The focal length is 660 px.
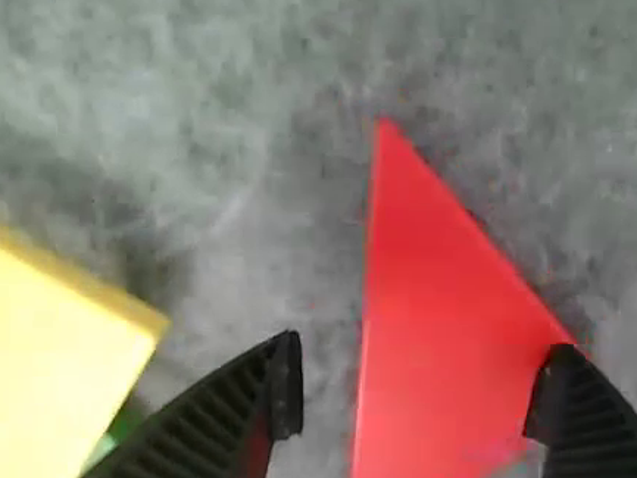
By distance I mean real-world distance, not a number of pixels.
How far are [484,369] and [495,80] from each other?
0.180 feet

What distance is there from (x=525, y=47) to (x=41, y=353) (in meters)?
0.106

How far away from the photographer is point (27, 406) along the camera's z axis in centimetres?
13.1

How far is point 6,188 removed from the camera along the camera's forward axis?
0.136 m

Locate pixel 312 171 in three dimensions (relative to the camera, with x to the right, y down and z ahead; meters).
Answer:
(-0.001, -0.013, 0.130)

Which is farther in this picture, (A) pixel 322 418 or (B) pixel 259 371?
(A) pixel 322 418

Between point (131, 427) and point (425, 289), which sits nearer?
point (425, 289)

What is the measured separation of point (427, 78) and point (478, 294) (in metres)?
0.042

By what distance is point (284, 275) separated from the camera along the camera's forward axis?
5.35 inches

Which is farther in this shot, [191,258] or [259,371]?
[191,258]

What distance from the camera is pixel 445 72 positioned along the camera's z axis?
0.403 feet

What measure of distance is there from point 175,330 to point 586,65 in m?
0.097

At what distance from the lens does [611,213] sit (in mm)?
126

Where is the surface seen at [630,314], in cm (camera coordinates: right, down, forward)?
(6.3, 1.5, 13.1)

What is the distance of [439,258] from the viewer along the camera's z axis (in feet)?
0.405

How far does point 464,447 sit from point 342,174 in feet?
0.197

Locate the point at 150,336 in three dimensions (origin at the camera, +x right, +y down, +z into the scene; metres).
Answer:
(-0.031, 0.018, 0.125)

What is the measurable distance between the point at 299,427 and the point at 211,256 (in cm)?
3.9

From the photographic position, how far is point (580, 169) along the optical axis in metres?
0.125

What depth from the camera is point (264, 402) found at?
10.9cm

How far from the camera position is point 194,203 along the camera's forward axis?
5.26 inches
